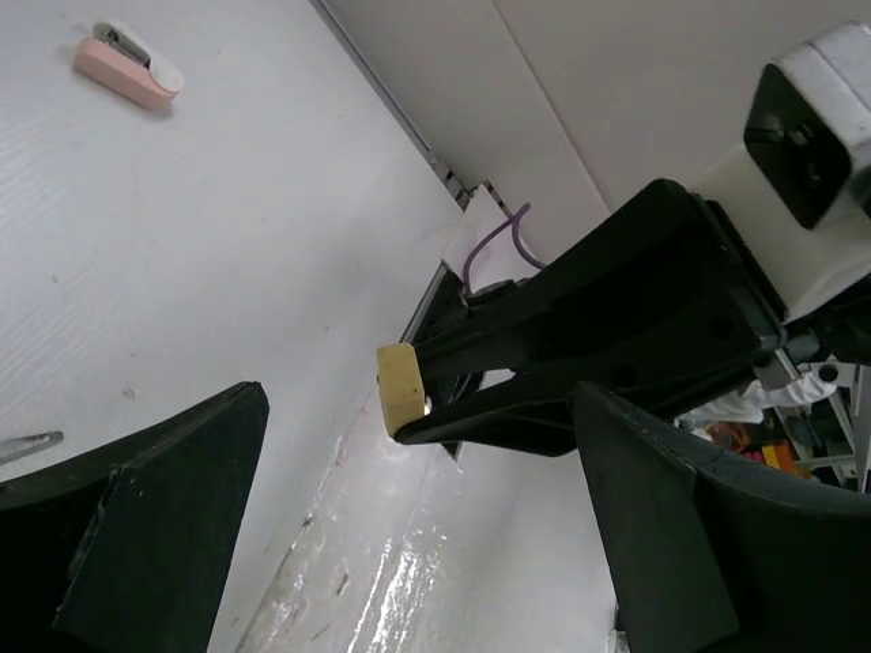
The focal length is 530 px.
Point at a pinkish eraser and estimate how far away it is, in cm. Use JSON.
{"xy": [127, 68], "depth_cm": 37.8}
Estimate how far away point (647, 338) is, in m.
0.17
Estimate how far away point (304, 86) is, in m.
0.56
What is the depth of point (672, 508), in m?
0.09
